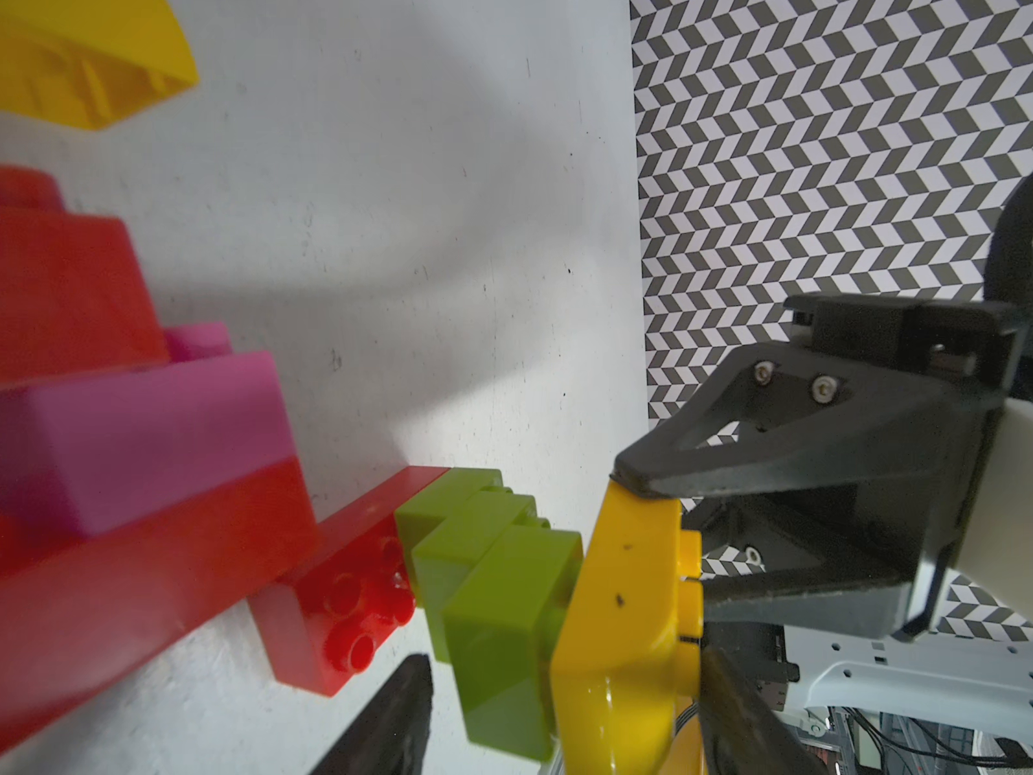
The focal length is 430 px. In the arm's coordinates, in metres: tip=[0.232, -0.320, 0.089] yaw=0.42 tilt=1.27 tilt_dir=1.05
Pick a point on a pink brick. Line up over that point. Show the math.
Pink brick: at (87, 452)
Going straight down, the gripper lands at: (380, 635)
Gap right in the picture ≈ -0.063 m
Gap up in the picture ≈ 0.040 m
Picture right, in the arm's axes = (cos(yaw), sin(yaw)) = (cos(0.42), sin(0.42)) = (0.913, 0.408)
Picture up, in the arm's axes = (-sin(yaw), cos(yaw)) = (-0.408, 0.913)
Move = gap right · picture right + gap up · picture up = -0.063 · (0.913, 0.408) + 0.040 · (-0.408, 0.913) = (-0.074, 0.011) m
Goal = tip + move = (0.232, -0.320) + (-0.074, 0.011) = (0.158, -0.309) m
Length of the move = √((-0.074)² + 0.011²) = 0.075 m
Lined up before the move (within 0.02 m)? 0.075 ≥ 0.02, so no
